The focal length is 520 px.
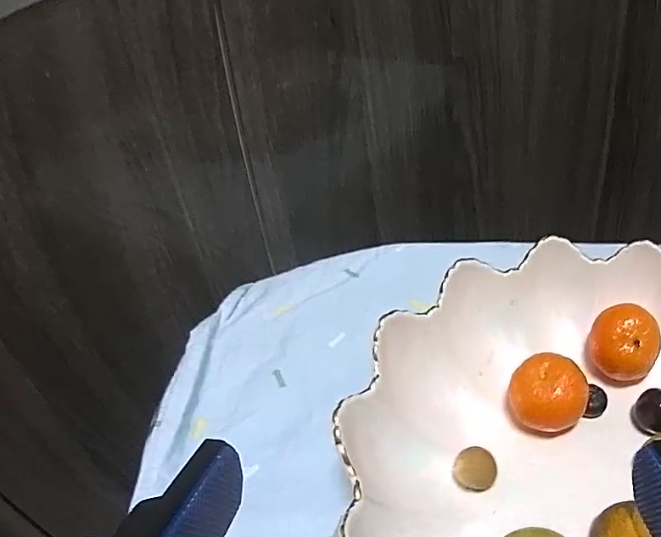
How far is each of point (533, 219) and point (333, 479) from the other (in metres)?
0.446

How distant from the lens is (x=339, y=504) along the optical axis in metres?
0.263

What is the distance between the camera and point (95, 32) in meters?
0.312

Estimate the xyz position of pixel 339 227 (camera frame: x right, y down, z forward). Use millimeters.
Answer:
(8, -38, 490)

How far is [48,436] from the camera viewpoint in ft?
1.514

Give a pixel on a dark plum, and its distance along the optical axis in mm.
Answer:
(657, 411), 238 mm

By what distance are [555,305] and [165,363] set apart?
14.11 inches

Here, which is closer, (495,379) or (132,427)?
(495,379)

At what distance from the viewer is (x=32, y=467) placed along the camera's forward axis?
0.469 m

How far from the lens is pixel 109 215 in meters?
0.388

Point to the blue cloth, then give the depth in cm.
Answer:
(273, 386), 33.4 cm

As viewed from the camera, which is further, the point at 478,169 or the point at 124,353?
the point at 478,169

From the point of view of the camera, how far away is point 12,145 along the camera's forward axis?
325mm

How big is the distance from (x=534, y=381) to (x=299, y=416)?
143 millimetres

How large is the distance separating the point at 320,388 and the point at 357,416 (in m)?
0.095

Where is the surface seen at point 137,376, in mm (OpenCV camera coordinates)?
(-191, 100, 477)

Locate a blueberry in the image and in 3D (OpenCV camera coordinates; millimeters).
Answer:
(593,401), at (149, 76, 264)

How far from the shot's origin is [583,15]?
46.2 centimetres

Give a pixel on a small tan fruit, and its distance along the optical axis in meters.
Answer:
(474, 469), 0.247 meters

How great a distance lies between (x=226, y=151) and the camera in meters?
0.405

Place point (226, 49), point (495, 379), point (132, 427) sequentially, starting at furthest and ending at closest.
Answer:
1. point (132, 427)
2. point (226, 49)
3. point (495, 379)
